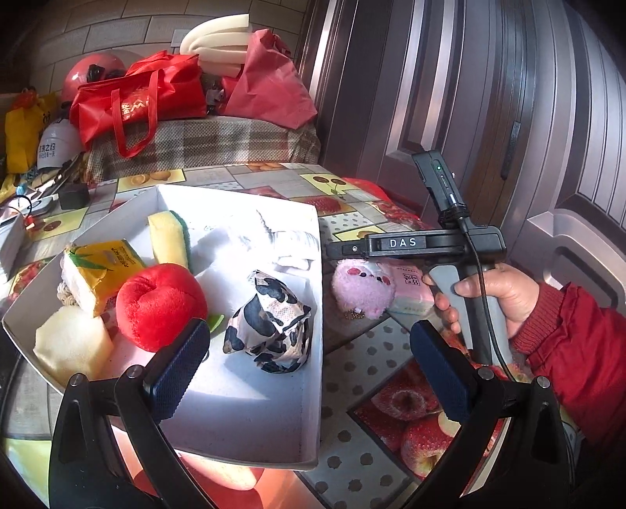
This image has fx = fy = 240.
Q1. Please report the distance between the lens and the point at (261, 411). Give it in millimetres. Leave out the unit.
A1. 131

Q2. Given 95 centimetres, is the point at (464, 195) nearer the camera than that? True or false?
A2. True

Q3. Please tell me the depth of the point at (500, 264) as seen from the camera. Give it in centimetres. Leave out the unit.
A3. 16.3

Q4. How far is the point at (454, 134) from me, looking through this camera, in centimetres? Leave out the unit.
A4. 57.0

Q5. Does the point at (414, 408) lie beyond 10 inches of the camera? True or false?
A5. False

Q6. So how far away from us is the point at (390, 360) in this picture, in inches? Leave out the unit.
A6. 7.3

